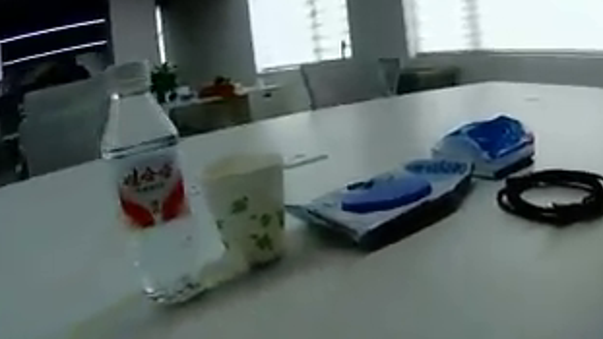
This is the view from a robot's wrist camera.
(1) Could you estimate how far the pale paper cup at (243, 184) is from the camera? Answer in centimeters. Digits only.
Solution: 30.6
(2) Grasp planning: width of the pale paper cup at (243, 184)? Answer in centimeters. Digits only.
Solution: 5.8
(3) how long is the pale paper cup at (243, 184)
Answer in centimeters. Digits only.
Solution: 8.8
